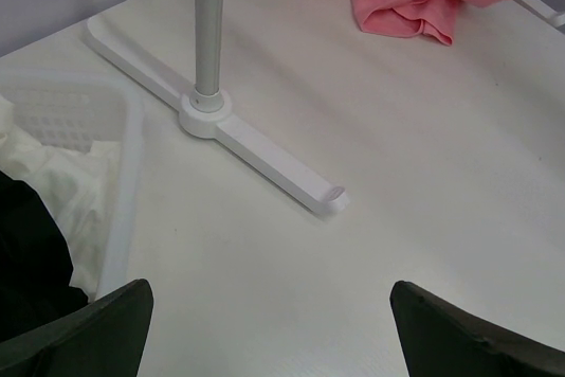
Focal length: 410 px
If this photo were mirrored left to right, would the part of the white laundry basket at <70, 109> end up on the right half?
yes
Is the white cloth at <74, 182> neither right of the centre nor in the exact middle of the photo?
yes
